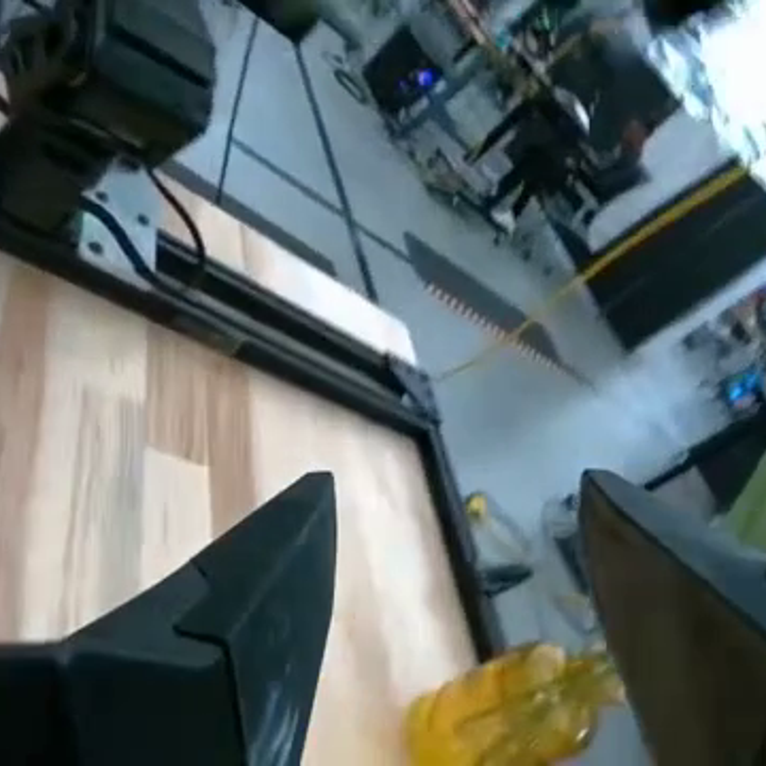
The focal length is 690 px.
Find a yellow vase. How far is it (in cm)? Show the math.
Pixel: (509, 715)
Edge pixels: (411, 705), (603, 705)
Span in pixels = 603 - 411 = 192 px
Actual span ≈ 11.6 cm
Depth = focal length * actual span / span in pixels = 690 * 11.6 / 192 = 41.7 cm
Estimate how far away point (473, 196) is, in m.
4.812
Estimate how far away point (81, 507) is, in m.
0.337
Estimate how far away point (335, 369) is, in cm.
57.0
